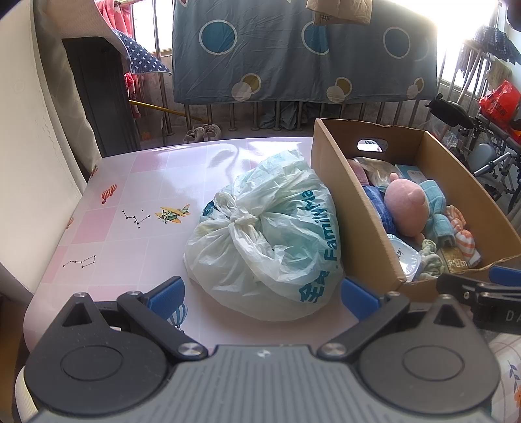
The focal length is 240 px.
Input: the bag @ (263,249) how wide
Answer in centimeters. Tell me briefly.
Output: About 19.9 cm, judging by the image.
Input: depth from camera for the bag @ (263,249)
Answer in centimeters. Tell me briefly.
Output: Depth: 27.4 cm.
Input: So how far is the blue sheet @ (237,50) from the bag @ (263,249), in centimeters? Answer in a sentence.
Output: The distance is about 130.5 cm.
Input: How far from the camera would you say the blue sheet is, in centimeters? Tell me briefly.
Output: 111.2 cm or so.
Input: Work out whether the pink plush doll or the cardboard box @ (370,259) is the more distant one. Tell me briefly.
Output: Probably the pink plush doll.
